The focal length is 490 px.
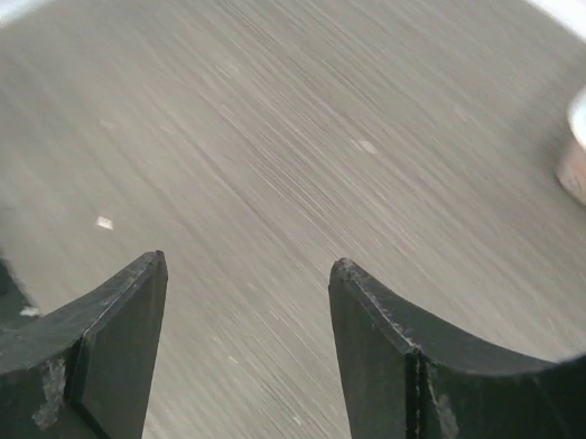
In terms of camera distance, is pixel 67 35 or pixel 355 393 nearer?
pixel 355 393

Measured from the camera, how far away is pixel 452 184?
54.1cm

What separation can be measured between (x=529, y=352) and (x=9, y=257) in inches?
20.33

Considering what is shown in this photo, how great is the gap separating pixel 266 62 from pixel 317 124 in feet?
0.36

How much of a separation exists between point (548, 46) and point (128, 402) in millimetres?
688

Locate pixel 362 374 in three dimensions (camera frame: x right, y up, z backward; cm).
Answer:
(1.5, -3.4, -10.7)

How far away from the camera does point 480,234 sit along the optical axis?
1.705ft

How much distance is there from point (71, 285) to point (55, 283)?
16 mm

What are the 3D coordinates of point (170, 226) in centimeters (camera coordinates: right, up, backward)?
(-12.7, -0.8, -49.6)

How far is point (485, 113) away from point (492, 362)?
0.57 meters

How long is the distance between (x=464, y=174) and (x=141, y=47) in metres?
0.41

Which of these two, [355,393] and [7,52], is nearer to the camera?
[355,393]

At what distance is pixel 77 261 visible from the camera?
473 millimetres

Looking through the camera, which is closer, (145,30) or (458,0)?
(145,30)

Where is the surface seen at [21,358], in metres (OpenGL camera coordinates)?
(-0.040, -0.021, -0.069)

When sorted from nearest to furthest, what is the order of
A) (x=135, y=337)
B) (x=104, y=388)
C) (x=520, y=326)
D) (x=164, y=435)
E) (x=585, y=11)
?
(x=104, y=388), (x=135, y=337), (x=164, y=435), (x=520, y=326), (x=585, y=11)

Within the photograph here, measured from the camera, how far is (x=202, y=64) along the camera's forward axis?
58.4cm

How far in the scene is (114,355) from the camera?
0.312ft

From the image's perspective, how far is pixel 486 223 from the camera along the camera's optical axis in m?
0.53

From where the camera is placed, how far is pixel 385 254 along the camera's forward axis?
1.650 feet

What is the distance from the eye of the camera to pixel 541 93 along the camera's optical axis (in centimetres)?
60.0

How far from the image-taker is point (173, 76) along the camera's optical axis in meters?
0.57

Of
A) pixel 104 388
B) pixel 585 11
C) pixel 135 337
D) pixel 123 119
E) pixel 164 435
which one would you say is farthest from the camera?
pixel 585 11
